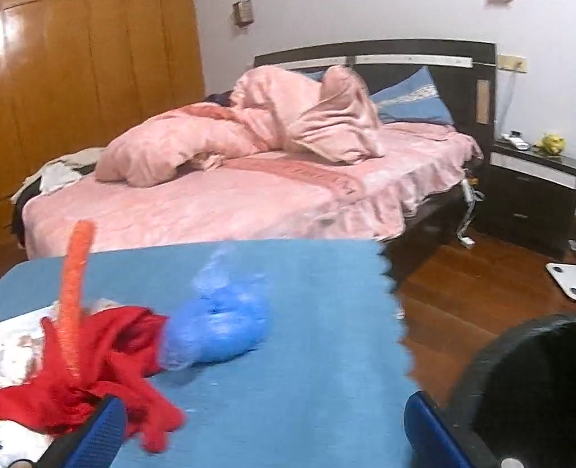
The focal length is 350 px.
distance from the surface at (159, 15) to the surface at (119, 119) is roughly 1.19 m
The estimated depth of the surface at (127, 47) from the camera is 2.71 m.
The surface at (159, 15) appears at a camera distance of 2.84 m.
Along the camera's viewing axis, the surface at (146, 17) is 2.75 m out.
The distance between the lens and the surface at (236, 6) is 2.61 m.
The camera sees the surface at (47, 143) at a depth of 2.41 m.
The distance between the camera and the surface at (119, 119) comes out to 2.88 m.
